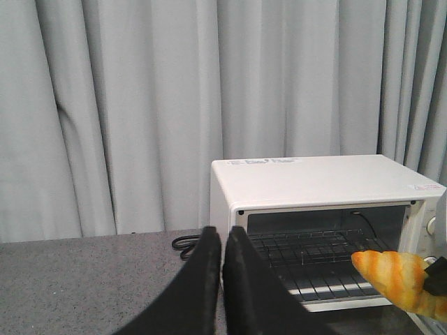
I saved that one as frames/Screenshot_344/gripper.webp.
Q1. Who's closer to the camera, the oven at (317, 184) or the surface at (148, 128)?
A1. the oven at (317, 184)

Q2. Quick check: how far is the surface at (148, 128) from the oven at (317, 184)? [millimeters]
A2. 364mm

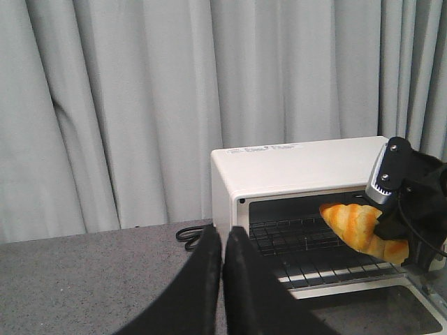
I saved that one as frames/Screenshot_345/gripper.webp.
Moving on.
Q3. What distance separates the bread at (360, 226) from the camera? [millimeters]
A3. 456mm

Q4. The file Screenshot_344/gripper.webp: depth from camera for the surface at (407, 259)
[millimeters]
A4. 407mm

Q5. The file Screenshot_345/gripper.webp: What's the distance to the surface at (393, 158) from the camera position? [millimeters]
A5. 356mm

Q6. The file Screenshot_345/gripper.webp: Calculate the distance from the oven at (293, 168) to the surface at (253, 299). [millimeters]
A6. 482mm

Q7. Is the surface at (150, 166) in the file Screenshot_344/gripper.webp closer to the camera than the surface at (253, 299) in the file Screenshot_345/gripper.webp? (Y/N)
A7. N

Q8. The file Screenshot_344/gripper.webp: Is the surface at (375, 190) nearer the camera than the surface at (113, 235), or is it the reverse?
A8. the surface at (375, 190)

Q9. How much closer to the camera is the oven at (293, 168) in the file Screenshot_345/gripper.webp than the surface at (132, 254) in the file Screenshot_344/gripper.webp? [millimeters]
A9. 158mm

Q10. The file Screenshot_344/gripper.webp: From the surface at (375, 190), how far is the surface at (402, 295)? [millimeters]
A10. 170mm

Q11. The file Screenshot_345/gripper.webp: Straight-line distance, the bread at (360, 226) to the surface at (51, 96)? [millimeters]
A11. 600mm

